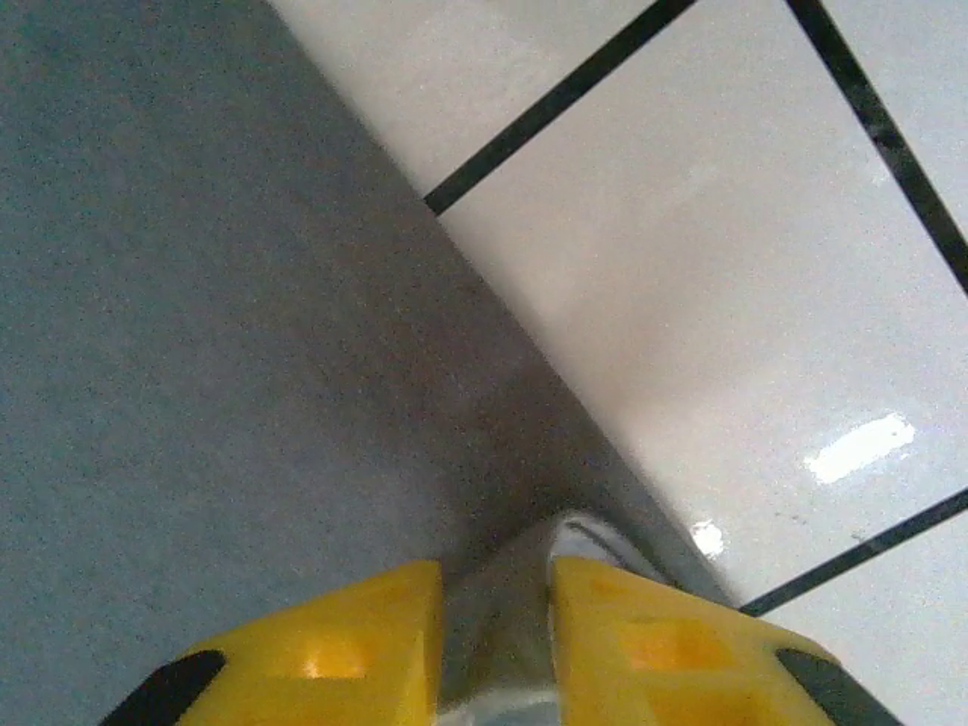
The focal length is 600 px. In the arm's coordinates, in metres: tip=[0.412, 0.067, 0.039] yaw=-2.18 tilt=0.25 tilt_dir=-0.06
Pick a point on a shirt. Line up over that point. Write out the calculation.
Shirt: pixel (198, 303)
Going straight down, the gripper lands at: (512, 511)
Gap right in the image ≈ -0.059 m
Gap up in the image ≈ 0.042 m
Image right, in the arm's axes = (cos(yaw), sin(yaw)) = (cos(-2.18), sin(-2.18)) = (-0.572, -0.820)
Image up, in the arm's axes = (-sin(yaw), cos(yaw)) = (0.820, -0.572)
Move = gap right × image right + gap up × image up = -0.059 × (-0.572, -0.820) + 0.042 × (0.820, -0.572) = (0.068, 0.024) m
Target = tip + move = (0.412, 0.067) + (0.068, 0.024) = (0.480, 0.091) m
Length of the move = √(0.068² + 0.024²) = 0.072 m
Lined up before the move (within 0.02 m)? 0.072 ≥ 0.02, so no
